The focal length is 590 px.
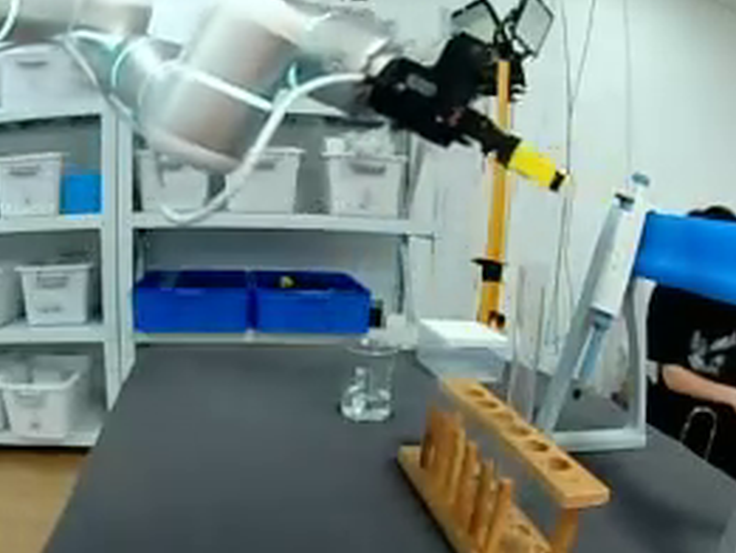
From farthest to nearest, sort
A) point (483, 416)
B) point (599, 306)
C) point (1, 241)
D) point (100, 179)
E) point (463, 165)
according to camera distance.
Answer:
point (463, 165) → point (1, 241) → point (100, 179) → point (599, 306) → point (483, 416)

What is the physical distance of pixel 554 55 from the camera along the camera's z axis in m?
2.82

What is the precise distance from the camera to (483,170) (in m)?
2.77

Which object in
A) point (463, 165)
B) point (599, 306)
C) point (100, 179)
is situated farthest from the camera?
point (463, 165)

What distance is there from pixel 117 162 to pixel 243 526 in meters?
1.81

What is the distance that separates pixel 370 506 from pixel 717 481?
413mm

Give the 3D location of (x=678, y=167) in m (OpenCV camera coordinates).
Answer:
(1.805, -0.705, 3.099)

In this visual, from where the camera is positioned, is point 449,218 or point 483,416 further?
point 449,218

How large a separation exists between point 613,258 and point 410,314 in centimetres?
202.8

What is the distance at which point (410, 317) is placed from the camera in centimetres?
255.6

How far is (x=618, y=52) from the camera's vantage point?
115.48 inches

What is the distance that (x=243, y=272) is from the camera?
260.6 centimetres

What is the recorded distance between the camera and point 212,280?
2.44m

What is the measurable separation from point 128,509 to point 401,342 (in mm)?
1877

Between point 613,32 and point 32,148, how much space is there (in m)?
2.95

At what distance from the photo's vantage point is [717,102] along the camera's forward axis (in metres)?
3.12

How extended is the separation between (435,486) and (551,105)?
2.73m

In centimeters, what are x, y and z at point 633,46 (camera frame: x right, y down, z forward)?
(151.4, -134.0, 294.9)

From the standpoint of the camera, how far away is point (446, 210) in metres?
2.75

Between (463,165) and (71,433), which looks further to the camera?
(463,165)

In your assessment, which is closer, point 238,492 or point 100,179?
point 238,492

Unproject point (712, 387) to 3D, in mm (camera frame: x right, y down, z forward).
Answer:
(1071, 270, 1593)

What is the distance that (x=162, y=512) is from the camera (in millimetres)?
419
